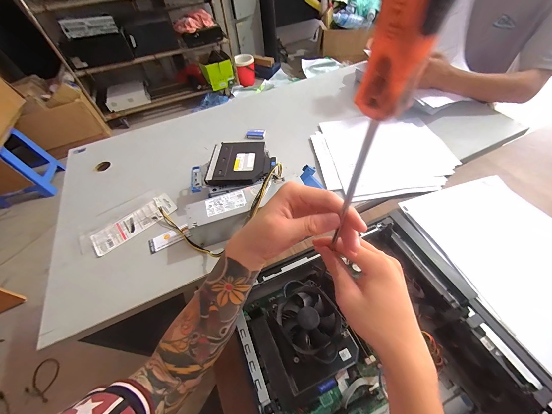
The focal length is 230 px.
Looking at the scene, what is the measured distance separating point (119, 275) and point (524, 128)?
108.0 centimetres

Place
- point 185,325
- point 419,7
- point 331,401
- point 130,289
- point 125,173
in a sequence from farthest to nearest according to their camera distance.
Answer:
1. point 125,173
2. point 130,289
3. point 331,401
4. point 185,325
5. point 419,7

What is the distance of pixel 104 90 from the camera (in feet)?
6.974

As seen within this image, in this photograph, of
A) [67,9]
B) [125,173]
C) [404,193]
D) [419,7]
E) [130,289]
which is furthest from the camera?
[67,9]

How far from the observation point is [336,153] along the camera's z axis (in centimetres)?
62.7

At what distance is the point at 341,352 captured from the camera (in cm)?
32.5

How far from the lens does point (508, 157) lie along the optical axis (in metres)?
0.587

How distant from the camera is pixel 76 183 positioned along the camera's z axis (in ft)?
2.136

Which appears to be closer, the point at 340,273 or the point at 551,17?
the point at 340,273

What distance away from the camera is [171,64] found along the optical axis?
2.217 meters

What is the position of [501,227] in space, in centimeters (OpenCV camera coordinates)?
(44.7, 4.0, 46.5)

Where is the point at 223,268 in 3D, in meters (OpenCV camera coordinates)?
(-0.062, 0.073, 0.279)

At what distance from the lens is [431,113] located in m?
0.701

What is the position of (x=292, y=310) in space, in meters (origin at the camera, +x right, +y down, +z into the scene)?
(0.024, 0.154, 0.349)

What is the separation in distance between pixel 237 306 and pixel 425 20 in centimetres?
30.1

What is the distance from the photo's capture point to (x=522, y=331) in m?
0.349

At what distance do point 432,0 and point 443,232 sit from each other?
0.482 metres

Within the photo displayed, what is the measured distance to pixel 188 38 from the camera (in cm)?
201.0

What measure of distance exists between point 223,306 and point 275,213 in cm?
13.8

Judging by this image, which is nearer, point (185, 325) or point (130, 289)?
point (185, 325)

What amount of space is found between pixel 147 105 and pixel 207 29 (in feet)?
2.720

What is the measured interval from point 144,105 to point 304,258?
2.362 m

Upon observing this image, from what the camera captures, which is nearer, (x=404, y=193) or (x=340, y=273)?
(x=340, y=273)
